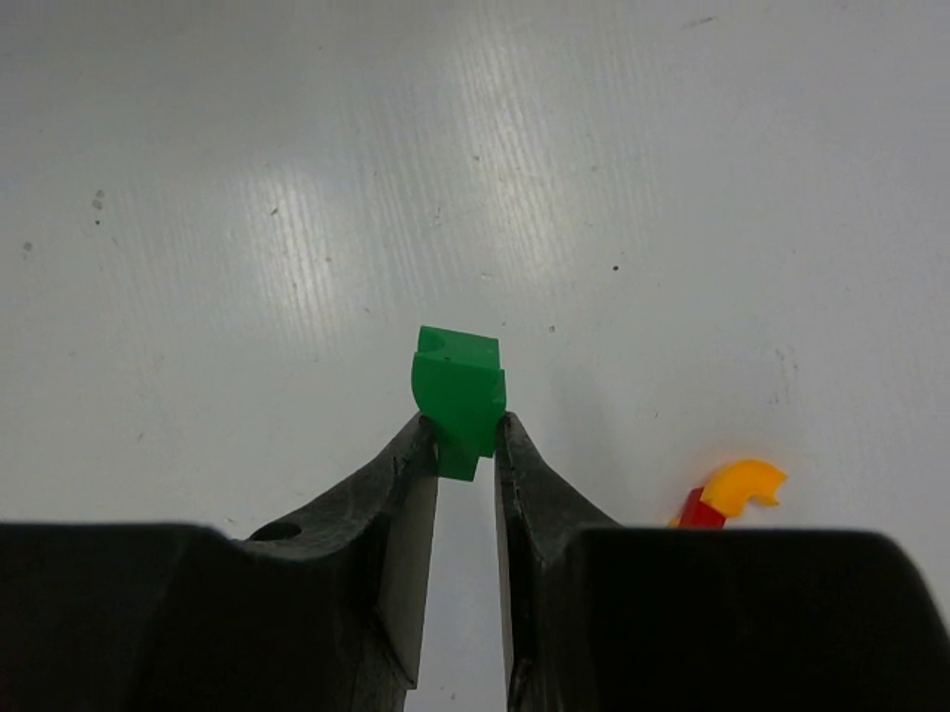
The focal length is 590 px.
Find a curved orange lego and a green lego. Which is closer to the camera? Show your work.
Curved orange lego: at (747, 481), depth ≈ 26.9 cm
Green lego: at (456, 367), depth ≈ 13.3 cm
Depths: 13.3 < 26.9
Answer: green lego
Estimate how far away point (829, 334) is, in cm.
27.8
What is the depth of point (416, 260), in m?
0.28
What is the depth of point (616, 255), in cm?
27.6
